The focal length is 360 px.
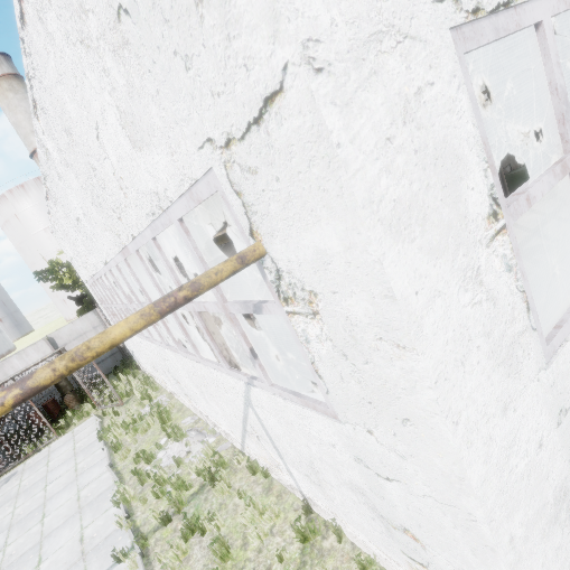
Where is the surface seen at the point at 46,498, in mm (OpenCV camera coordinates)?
(-7233, 6494, 10030)

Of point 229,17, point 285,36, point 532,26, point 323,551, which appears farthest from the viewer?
point 323,551

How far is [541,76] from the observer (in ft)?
10.4

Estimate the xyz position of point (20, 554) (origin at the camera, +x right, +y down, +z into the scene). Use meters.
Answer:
(-6.52, 6.66, 8.02)

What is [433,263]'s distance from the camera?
215 centimetres

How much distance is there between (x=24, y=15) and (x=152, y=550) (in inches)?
333

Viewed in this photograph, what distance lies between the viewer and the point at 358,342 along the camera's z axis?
2429mm

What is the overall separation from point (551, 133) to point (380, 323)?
2549 millimetres

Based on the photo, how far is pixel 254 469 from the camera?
7159 mm

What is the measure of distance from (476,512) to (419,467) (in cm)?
42

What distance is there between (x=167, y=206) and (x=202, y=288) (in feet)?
5.64

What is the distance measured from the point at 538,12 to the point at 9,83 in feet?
244

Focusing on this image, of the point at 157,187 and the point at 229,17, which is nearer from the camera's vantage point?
the point at 229,17

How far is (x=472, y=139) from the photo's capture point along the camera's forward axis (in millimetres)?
2398

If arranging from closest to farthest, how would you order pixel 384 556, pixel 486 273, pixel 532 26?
pixel 486 273
pixel 532 26
pixel 384 556

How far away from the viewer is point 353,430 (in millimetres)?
3165

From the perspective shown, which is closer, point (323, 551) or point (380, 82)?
point (380, 82)

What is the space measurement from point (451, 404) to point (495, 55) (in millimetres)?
28464

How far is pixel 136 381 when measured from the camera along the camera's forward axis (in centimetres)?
1689

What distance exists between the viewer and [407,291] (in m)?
2.02

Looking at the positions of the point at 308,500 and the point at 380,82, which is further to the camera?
the point at 308,500

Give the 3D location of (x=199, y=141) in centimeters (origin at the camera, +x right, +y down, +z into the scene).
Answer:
(-63, -103, 267)

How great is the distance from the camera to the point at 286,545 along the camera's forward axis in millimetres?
5366
